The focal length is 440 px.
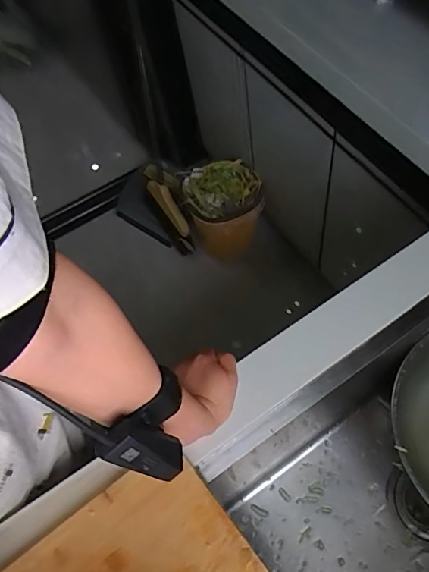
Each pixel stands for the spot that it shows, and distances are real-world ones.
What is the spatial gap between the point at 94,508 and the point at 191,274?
1.156 meters

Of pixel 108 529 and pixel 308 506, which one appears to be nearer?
pixel 108 529

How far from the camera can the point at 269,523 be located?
0.592 meters

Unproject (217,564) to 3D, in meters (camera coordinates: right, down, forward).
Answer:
(0.002, 0.261, 0.393)

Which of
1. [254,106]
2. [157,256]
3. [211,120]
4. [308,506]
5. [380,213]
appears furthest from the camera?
[157,256]

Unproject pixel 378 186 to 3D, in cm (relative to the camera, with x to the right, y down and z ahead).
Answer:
(33.2, -19.7, 87.4)

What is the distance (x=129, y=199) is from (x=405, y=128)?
1165mm

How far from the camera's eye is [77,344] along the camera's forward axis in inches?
11.43

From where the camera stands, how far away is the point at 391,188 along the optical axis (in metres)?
0.834

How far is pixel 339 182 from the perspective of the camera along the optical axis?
3.391 ft

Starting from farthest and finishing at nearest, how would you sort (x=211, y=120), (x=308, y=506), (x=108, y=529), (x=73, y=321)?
(x=211, y=120) → (x=308, y=506) → (x=108, y=529) → (x=73, y=321)

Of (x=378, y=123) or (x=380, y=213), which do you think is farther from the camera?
(x=380, y=213)

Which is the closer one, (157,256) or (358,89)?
(358,89)

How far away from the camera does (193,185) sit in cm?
136.1

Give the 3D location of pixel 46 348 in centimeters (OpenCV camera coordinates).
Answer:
(-9.6, 3.8, 27.3)

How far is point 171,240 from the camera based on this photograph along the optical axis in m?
1.591

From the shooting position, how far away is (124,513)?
432 millimetres

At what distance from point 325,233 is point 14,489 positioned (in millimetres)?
988

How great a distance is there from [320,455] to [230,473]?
140 mm

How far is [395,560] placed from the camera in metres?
0.545

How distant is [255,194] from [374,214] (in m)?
0.459

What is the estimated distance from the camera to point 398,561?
543 millimetres

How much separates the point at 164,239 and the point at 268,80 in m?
0.705
